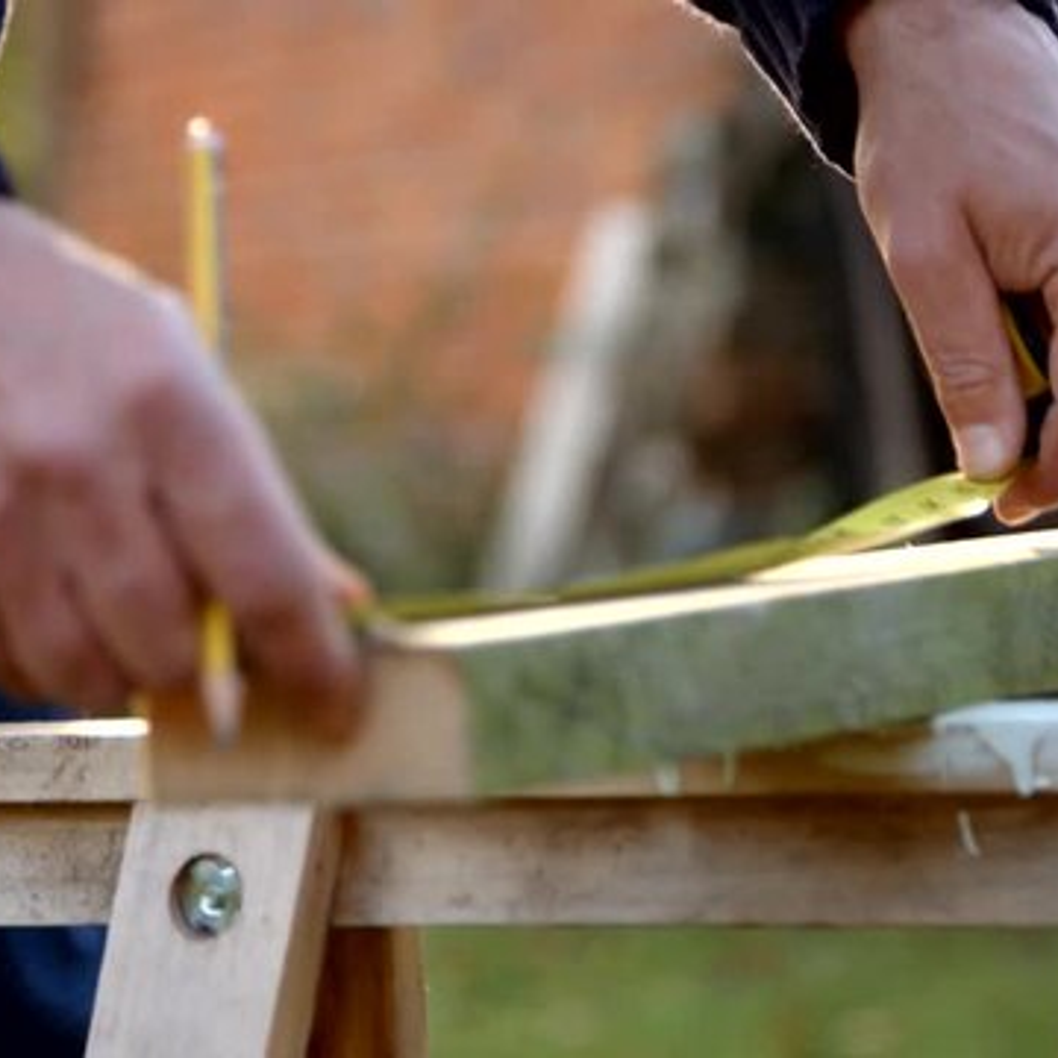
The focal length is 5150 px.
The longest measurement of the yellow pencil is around 17 centimeters.
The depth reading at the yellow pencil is 140 centimeters.
